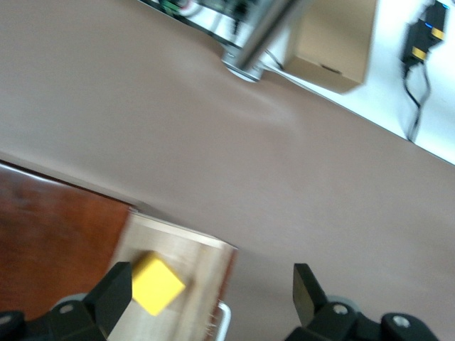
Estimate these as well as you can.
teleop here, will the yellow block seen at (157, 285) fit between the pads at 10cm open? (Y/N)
Y
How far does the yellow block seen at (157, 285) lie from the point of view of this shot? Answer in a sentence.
It's roughly 33.1cm from the lens.
